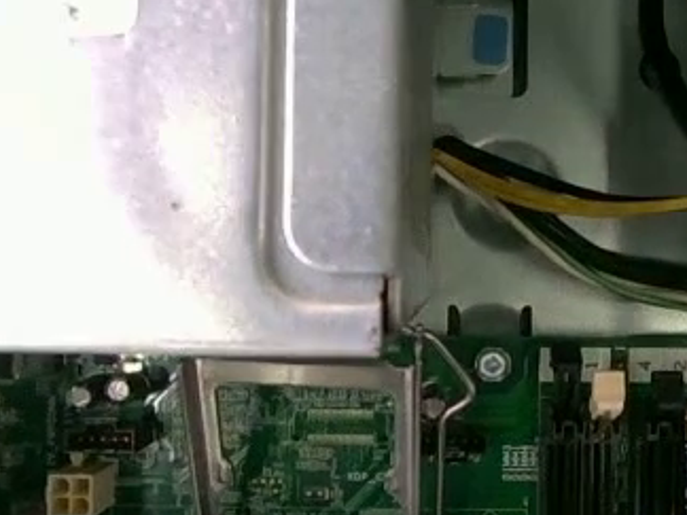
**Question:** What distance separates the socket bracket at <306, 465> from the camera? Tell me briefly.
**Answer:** Roughly 195mm.

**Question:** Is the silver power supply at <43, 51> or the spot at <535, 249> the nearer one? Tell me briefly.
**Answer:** The silver power supply at <43, 51> is closer.

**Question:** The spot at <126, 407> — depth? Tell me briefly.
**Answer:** 199mm from the camera.

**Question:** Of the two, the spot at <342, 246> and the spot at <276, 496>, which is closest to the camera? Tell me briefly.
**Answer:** The spot at <342, 246> is nearer the lens.

